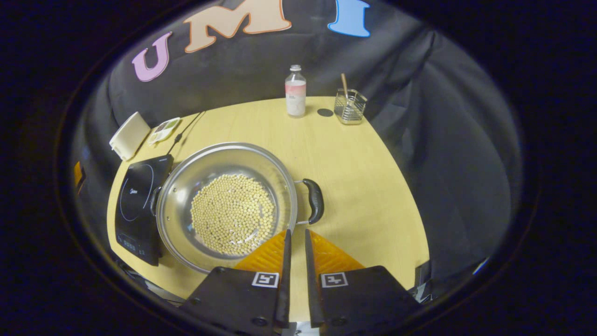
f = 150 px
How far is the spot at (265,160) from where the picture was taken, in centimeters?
27.5 centimeters
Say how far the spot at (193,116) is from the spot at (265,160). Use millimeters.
539 millimeters
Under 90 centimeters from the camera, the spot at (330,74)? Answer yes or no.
Yes
